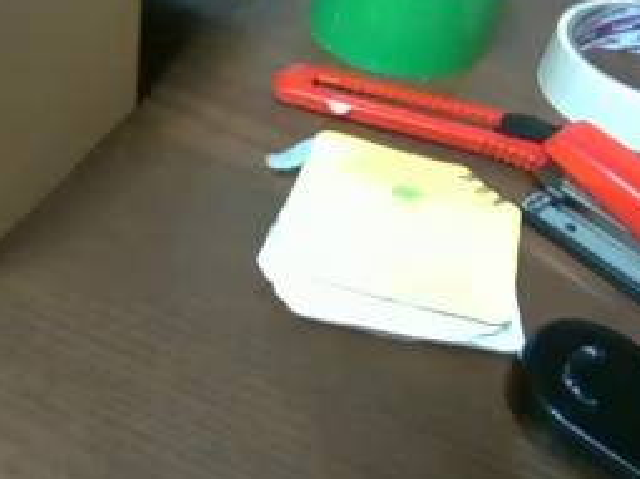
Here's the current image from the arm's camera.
how far the surface at [232, 277] from the surface at [422, 96]
Measure in centimeters.
13.4 cm
Which one is closer to the lens, the surface at [422, 96] or the surface at [232, 277], in this image?
The surface at [232, 277]
how far between the surface at [442, 367] and the surface at [237, 337]
Measure in centimeters.
6.8 cm
How far into the scene is the surface at [442, 367], counting from the camera? Measure in centimeters.
28.3 cm
Measure how much further back the surface at [134, 129] is relative to the surface at [237, 337]. Measure in centimeters.
6.5 cm
How far is the surface at [244, 99] to the surface at [302, 219]? Measure in centimeters.
9.6 cm
